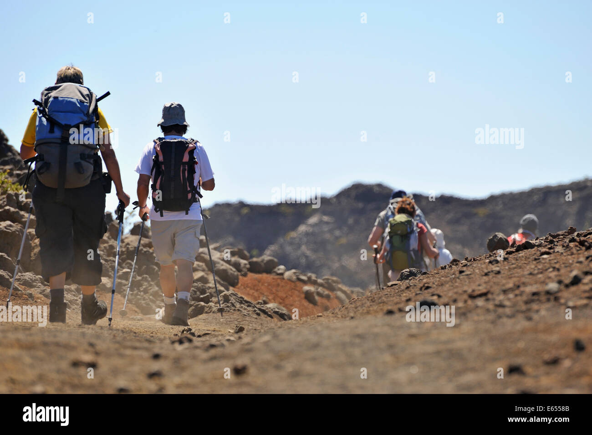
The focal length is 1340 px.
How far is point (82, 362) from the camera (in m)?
6.932
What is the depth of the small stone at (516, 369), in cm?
604.7
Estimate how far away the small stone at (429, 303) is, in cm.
960.9
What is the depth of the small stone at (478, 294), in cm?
961.7
